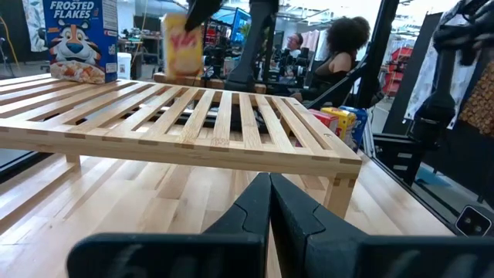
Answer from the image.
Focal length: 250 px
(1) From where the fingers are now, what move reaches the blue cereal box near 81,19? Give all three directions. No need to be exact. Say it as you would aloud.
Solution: Left: two hundred thirty millimetres; up: ninety-four millimetres; forward: two hundred sixty millimetres
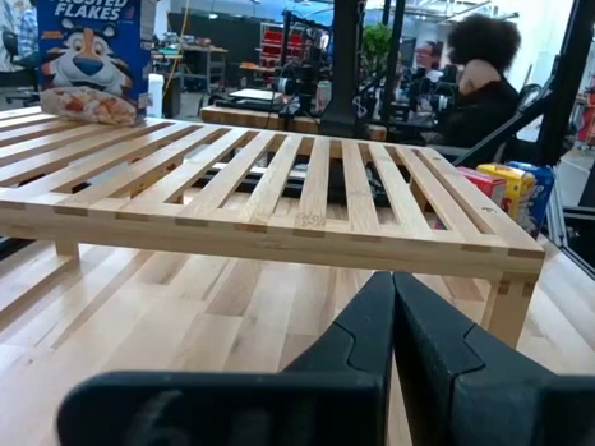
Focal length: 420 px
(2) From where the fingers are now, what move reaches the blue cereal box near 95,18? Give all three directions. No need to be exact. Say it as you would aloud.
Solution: Left: two hundred twenty-two millimetres; up: ninety-five millimetres; forward: two hundred sixty-six millimetres
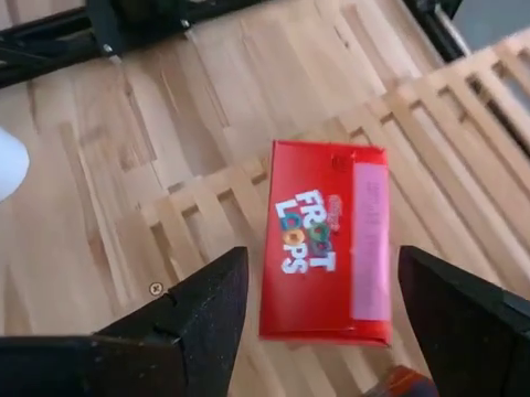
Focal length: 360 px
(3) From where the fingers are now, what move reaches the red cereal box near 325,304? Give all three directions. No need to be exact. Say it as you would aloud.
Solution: Left: one millimetre; down: sixteen millimetres; forward: zero millimetres
